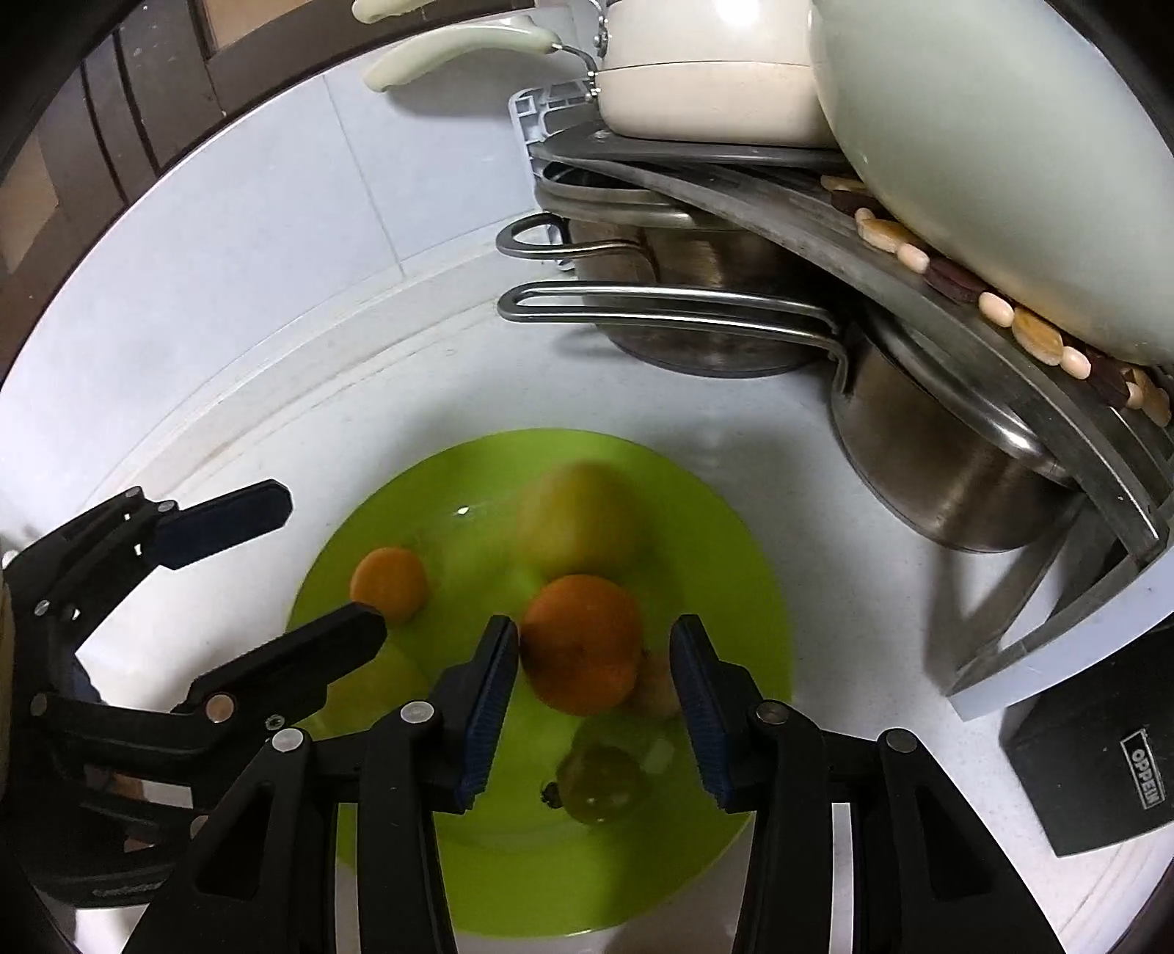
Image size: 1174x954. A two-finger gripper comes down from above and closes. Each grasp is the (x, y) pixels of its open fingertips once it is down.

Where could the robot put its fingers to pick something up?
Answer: [[564, 848], [639, 727]]

